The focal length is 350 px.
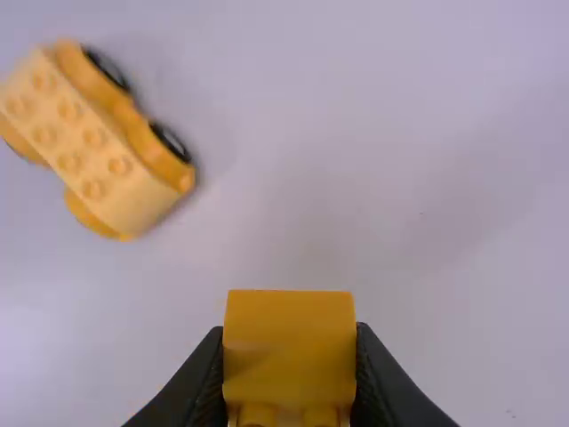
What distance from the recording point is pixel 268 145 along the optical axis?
19.7 cm

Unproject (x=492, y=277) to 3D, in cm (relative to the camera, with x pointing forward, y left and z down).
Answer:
(20.0, -12.0, 3.5)

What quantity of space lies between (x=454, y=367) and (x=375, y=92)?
16.7 centimetres

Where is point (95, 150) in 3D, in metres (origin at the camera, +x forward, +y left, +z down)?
(0.159, 0.087, -0.031)

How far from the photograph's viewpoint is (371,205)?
199 millimetres

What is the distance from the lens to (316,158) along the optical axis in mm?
197

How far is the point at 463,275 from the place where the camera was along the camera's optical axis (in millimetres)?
201

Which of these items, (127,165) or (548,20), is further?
(548,20)

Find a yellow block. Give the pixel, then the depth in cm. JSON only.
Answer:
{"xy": [290, 333], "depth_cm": 8.5}

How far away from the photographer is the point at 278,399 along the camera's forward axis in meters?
0.064

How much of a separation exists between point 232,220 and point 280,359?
13.5 centimetres

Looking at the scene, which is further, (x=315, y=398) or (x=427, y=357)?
(x=427, y=357)

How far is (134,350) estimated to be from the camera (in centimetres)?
20.9

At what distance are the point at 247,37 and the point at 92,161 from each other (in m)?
0.105

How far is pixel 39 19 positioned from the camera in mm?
194

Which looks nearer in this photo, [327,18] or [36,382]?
[327,18]

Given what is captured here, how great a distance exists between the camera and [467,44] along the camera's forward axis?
0.190m

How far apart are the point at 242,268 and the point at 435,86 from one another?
0.149 meters
